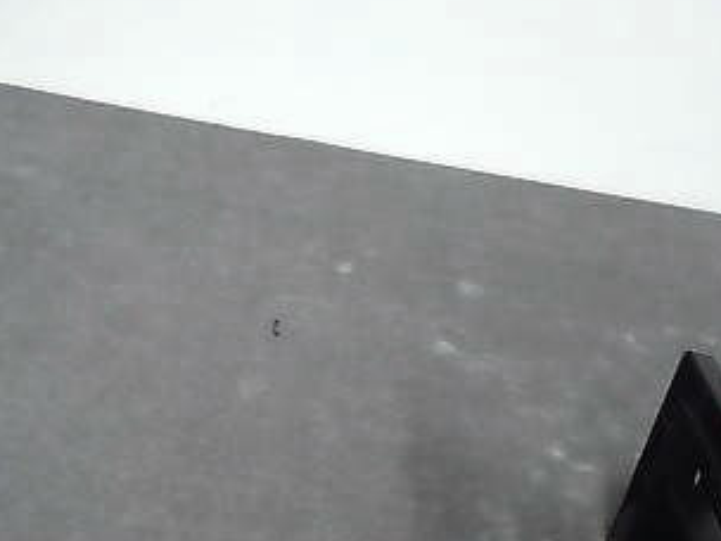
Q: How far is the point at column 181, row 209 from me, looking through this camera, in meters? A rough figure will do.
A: 0.58 meters
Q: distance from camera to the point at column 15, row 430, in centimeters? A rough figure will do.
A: 36 centimeters
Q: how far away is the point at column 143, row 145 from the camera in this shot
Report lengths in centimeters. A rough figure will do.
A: 66 centimeters
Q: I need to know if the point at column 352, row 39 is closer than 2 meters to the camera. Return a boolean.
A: True
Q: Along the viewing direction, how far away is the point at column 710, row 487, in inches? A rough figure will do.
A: 12 inches
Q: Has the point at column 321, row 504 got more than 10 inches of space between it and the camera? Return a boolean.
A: True
